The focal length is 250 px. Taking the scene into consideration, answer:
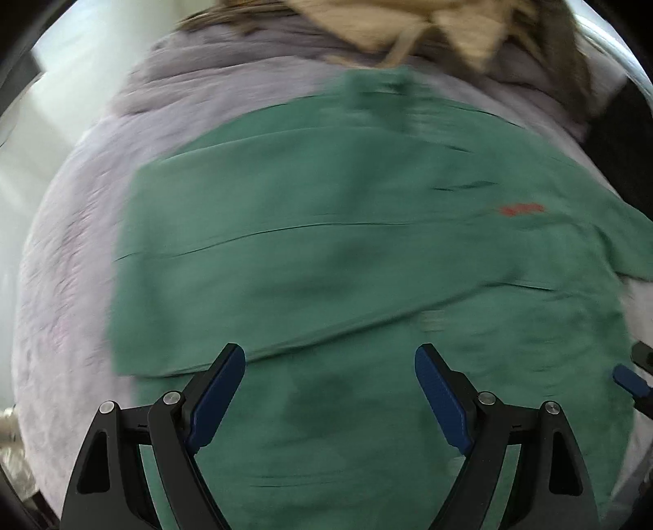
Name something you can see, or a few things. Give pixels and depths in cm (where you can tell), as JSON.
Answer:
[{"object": "green button-up shirt", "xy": [326, 228], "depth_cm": 18.0}, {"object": "small red logo", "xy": [522, 209], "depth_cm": 18.9}, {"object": "lavender fleece blanket", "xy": [69, 261]}, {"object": "tan knitted garment", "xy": [408, 24]}]

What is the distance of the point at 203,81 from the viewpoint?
302 millimetres

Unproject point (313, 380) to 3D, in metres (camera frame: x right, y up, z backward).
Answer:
(-0.008, -0.067, -0.154)

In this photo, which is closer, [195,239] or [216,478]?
[216,478]

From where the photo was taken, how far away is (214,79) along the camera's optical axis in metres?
0.30

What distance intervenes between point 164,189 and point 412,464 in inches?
12.60

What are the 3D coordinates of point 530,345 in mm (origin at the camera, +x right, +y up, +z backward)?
(160, -54, -145)

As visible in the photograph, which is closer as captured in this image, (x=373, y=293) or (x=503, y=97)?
(x=373, y=293)

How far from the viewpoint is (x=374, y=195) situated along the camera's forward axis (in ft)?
0.62

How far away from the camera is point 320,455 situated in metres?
0.14

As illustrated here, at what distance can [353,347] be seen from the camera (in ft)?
0.53

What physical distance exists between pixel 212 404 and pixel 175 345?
0.365 feet

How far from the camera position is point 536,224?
0.18m

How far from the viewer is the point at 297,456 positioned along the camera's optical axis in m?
0.14

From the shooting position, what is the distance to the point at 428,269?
0.17 metres

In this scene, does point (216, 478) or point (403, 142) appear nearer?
point (216, 478)

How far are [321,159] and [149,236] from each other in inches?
6.91

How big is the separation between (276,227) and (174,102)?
352 millimetres
